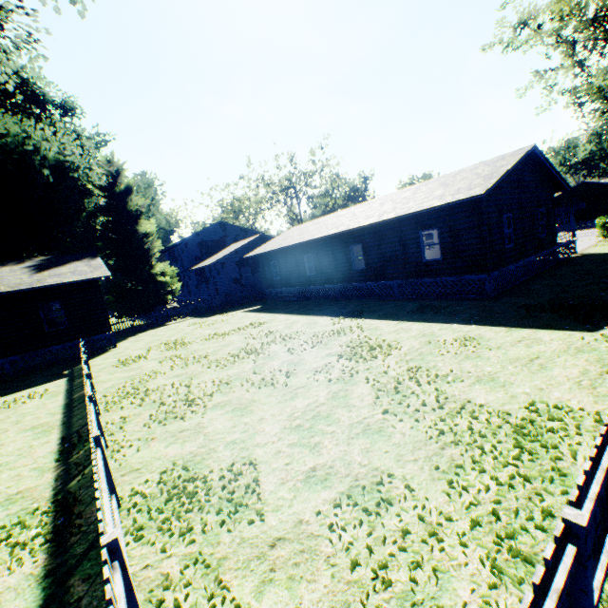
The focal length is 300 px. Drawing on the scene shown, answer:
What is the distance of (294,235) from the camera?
26.4 m

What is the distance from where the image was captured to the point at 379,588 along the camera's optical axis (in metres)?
2.99

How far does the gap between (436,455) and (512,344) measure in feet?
17.2

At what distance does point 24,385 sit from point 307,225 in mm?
22165

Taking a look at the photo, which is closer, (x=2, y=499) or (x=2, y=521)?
(x=2, y=521)

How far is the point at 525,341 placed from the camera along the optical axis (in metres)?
8.23

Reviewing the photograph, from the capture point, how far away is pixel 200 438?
643 centimetres

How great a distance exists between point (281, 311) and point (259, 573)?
60.1 feet

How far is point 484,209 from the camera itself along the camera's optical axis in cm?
1329

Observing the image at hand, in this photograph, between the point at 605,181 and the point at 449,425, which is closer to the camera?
the point at 449,425

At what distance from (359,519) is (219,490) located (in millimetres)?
2281

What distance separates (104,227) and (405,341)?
93.1 ft

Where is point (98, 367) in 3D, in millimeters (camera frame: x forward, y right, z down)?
(14875, -10064, 3091)

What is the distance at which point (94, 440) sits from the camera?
4.53 meters

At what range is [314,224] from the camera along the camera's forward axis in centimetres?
2620

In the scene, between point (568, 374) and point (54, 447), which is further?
point (54, 447)

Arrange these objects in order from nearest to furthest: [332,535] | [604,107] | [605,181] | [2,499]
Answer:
1. [332,535]
2. [2,499]
3. [604,107]
4. [605,181]

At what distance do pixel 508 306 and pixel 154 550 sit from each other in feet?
43.1

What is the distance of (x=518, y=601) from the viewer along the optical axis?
2676 millimetres

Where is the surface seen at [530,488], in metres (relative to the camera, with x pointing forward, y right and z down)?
(3.76, 2.81, 2.29)

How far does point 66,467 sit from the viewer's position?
20.6 ft

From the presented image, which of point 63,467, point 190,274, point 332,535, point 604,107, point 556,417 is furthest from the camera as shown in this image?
point 190,274

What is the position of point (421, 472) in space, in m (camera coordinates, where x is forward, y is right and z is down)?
(4.35, 1.68, 2.41)
